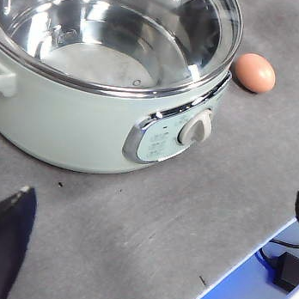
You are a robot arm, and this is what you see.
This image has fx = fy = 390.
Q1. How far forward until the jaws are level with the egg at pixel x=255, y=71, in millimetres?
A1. It's 376 mm.

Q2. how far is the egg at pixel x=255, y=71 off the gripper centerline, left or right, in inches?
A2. 4.4 in right to line up with the egg at pixel x=255, y=71.

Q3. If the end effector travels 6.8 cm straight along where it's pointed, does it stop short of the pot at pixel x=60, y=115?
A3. yes

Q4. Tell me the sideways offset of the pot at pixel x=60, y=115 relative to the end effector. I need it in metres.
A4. Probably 0.082 m left.

